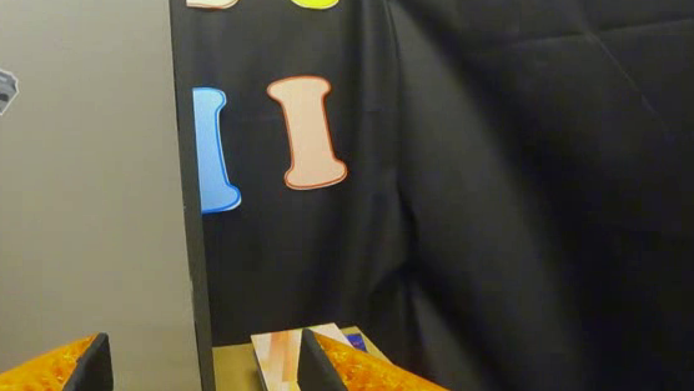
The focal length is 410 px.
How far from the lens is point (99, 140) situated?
0.30 meters

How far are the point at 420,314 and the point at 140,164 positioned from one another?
0.94 meters

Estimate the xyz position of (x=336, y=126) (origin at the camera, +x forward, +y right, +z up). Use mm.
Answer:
(1060, -24, 206)

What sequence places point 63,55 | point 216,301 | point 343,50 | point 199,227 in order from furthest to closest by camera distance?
1. point 343,50
2. point 216,301
3. point 199,227
4. point 63,55

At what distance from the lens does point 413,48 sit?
3.376 feet

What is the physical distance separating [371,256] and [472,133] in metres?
0.49

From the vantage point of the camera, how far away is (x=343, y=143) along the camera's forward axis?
42.40 inches

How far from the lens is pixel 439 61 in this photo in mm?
967

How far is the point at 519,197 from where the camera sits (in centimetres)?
83.4

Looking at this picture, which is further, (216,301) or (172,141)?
(216,301)

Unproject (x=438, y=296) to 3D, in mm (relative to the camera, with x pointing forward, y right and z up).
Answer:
(1024, 260, -298)

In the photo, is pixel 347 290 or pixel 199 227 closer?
pixel 199 227

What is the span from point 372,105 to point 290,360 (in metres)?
0.78

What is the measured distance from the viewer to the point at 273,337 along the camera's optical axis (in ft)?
2.52

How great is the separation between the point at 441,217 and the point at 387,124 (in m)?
0.33

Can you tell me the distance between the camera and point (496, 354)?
2.811 feet

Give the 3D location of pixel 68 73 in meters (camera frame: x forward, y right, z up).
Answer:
(0.271, -0.238, 0.124)

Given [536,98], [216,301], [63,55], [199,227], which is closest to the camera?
[63,55]

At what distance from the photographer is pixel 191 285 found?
1.215 feet

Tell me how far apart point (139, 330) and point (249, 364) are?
0.58 m

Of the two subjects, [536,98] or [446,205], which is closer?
[536,98]

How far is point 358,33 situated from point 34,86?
997mm

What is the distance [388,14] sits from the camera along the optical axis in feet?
3.57
